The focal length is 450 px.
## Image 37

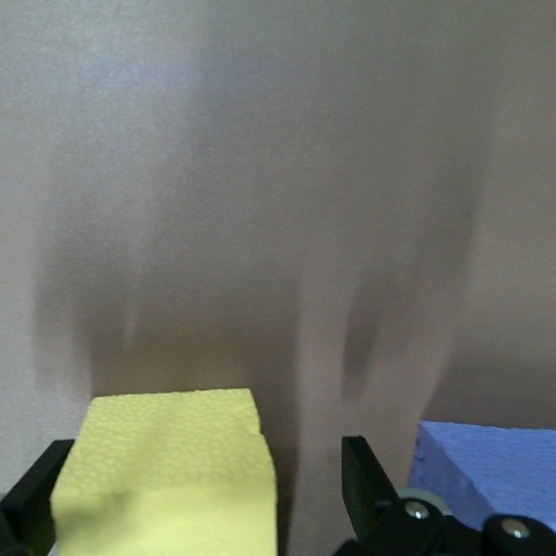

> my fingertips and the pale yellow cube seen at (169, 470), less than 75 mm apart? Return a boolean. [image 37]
True
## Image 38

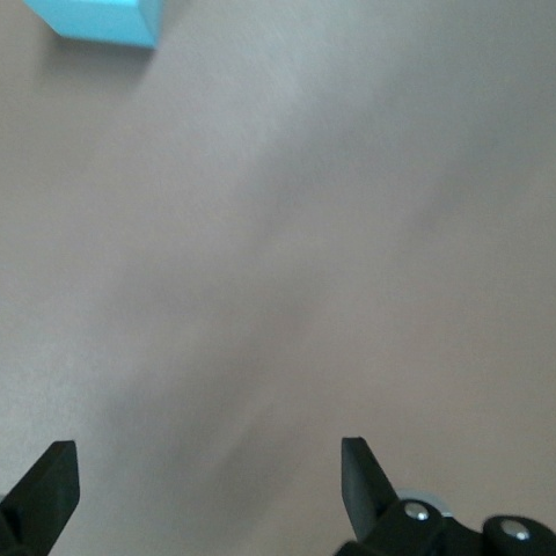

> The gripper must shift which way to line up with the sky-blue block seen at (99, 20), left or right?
Left
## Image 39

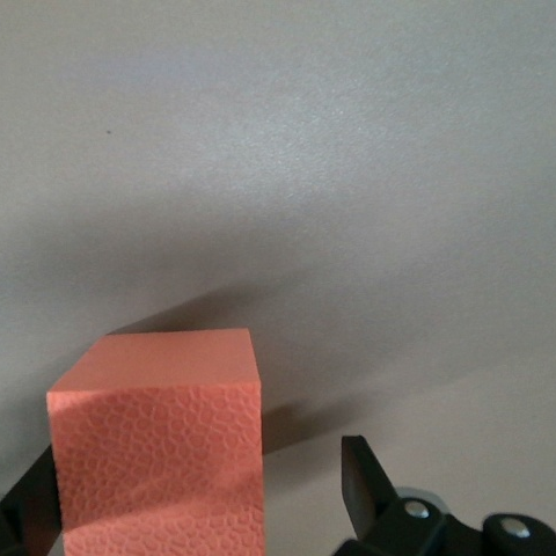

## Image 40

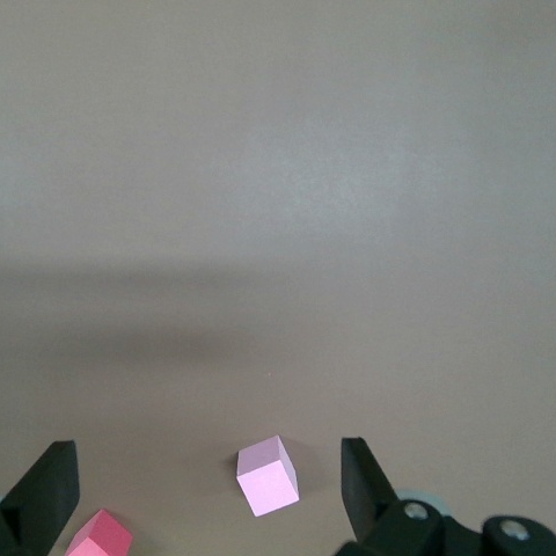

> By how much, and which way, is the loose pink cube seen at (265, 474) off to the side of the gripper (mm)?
Right 46 mm
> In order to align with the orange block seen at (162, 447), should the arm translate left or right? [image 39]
Left
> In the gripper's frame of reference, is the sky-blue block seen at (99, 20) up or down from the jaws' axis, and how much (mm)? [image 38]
Up 184 mm
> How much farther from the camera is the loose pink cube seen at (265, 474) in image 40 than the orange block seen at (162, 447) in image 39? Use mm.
423 mm
